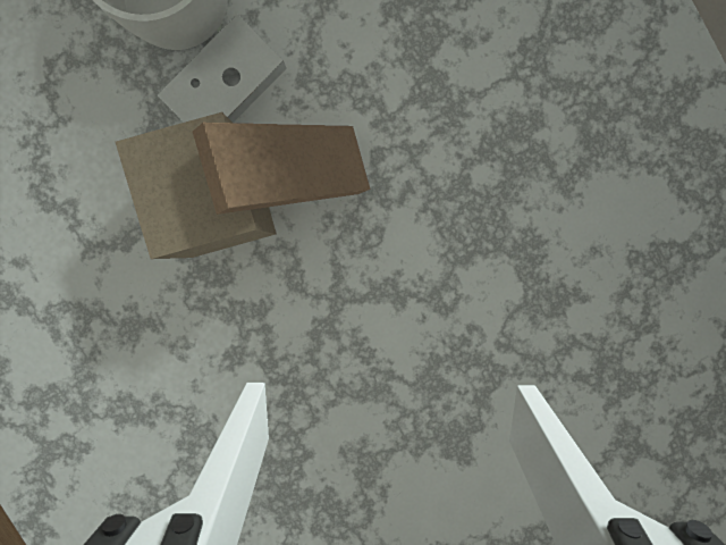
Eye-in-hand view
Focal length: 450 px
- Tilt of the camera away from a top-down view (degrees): 3
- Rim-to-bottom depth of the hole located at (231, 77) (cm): 1.5
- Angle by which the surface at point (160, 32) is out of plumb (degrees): 3
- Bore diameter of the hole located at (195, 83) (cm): 0.8
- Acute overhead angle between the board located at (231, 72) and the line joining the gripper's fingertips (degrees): 45
